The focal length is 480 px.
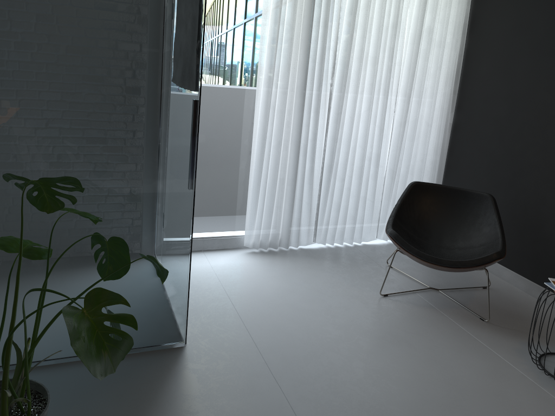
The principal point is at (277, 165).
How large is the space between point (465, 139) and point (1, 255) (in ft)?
11.5

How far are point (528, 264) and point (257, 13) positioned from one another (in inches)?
106

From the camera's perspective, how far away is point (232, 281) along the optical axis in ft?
10.6

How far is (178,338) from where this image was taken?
2466 mm

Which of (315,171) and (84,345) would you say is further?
(315,171)

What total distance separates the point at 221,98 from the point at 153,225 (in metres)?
1.50

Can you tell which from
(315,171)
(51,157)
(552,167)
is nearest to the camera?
(51,157)

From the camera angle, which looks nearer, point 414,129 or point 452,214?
point 452,214

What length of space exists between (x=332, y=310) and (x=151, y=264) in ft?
4.08

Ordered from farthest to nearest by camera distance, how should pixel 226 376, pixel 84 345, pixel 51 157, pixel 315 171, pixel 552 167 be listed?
pixel 315 171 → pixel 552 167 → pixel 226 376 → pixel 51 157 → pixel 84 345

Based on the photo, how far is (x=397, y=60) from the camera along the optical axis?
3.88 m

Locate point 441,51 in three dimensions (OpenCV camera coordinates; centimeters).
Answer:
(136, -94, 396)

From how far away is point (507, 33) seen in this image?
12.1 feet

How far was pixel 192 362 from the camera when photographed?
2.36 metres

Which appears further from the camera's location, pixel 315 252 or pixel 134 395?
pixel 315 252

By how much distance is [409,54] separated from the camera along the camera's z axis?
12.8 ft

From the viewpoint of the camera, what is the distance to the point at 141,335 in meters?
2.39

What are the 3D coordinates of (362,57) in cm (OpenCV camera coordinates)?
(66, -83, 370)

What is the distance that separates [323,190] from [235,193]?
2.36 ft

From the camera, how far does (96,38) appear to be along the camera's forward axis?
2002 mm

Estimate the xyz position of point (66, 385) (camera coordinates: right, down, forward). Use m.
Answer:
(-0.93, 0.98, 2.12)

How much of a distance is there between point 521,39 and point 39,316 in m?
3.56

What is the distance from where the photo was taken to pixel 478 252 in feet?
10.6
